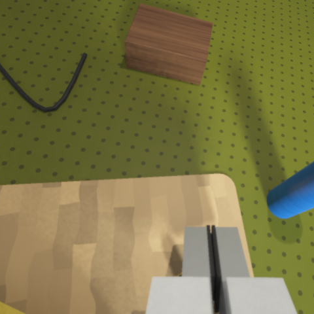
The side offset from the fingertips to the block works out to 0.028 m to the left.
For pointing at the block, the required shift in the wrist image is up.
Only counting the approach direction, the block is forward of the fingertip plane by 0.097 m.
